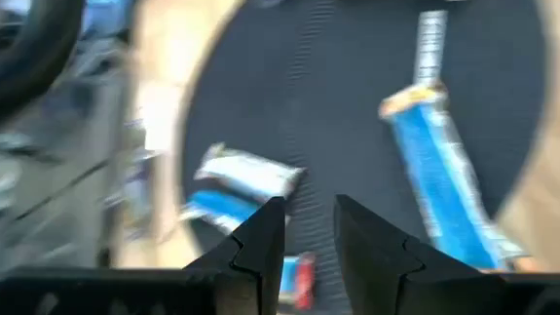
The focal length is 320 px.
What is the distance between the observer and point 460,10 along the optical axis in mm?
222

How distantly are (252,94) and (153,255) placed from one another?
23.9cm

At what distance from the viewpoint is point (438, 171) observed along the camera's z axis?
0.194 metres

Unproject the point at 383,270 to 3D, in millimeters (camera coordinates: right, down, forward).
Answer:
(22, 24, 66)

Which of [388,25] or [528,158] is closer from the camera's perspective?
[528,158]

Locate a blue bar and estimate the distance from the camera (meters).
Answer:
[445, 183], 0.190 meters

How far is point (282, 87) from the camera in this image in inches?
12.60

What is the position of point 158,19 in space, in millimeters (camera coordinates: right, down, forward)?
(-222, -250, 572)

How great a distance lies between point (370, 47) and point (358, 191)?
12.2cm

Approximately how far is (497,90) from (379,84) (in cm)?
8.1

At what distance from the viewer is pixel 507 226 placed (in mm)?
178

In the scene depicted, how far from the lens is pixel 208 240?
1.103 feet

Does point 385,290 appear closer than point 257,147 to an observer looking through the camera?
Yes

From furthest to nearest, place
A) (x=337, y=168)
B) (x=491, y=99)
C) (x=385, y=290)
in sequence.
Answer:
(x=337, y=168)
(x=491, y=99)
(x=385, y=290)

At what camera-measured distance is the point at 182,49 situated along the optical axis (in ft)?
1.581

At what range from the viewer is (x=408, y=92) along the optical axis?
227mm

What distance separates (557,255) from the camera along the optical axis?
0.532ft

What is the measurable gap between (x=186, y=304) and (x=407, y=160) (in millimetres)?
213
